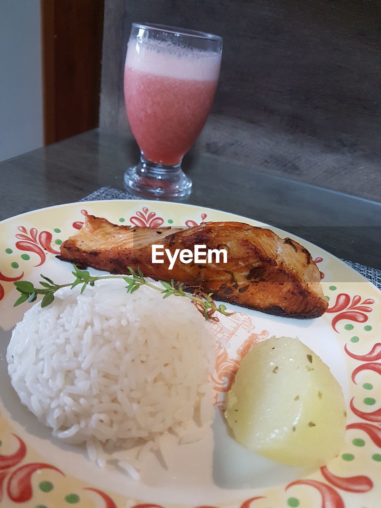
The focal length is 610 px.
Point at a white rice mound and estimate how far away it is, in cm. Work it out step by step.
Pixel: (113, 367)
Opposite edges: (6, 356), (208, 375)
Size in the image = sqrt((208 - 6)^2 + (375 - 356)^2) = 203 px
Real size ≈ 10.0 cm
Distance from the camera = focal length * real size / size in the image = 610 * 10.0 / 203 = 30.0 cm
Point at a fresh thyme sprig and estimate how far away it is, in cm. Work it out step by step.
Pixel: (130, 287)
Opposite edges: (14, 283), (225, 306)
Size in the image = sqrt((225 - 14)^2 + (306 - 283)^2) = 212 px
Real size ≈ 11.3 cm
Distance from the camera = focal length * real size / size in the image = 610 * 11.3 / 212 = 32.5 cm
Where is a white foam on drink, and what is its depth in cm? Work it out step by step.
Pixel: (173, 61)
Opposite edges: (127, 54), (219, 68)
Size in the image = sqrt((219 - 127)^2 + (68 - 54)^2) = 93 px
Real size ≈ 6.9 cm
Distance from the camera = focal length * real size / size in the image = 610 * 6.9 / 93 = 45.3 cm
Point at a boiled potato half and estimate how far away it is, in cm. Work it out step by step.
Pixel: (287, 405)
Opposite edges: (253, 348), (322, 464)
Size in the image = sqrt((322 - 253)^2 + (464 - 348)^2) = 135 px
Real size ≈ 6.5 cm
Distance from the camera = focal length * real size / size in the image = 610 * 6.5 / 135 = 29.4 cm
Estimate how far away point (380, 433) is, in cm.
29.0
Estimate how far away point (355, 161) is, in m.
0.56
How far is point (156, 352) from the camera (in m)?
0.31
